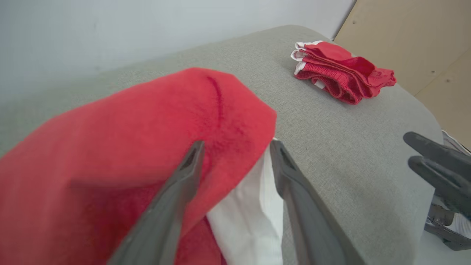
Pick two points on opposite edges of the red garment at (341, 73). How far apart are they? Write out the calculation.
True size: about 14.5 cm
Endpoints: (293, 51), (379, 91)
Apparent size = sqrt((379 - 293)^2 + (91 - 51)^2) = 95 px
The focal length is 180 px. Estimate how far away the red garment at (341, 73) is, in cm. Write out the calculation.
Distance = focal length * true size / apparent size = 180 * 14.5 / 95 = 27.5 cm
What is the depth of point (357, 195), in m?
0.20
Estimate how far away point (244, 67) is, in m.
0.31
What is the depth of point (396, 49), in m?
0.91
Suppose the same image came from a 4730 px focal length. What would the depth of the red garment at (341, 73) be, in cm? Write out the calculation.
Distance = focal length * true size / apparent size = 4730 * 14.5 / 95 = 721.9 cm
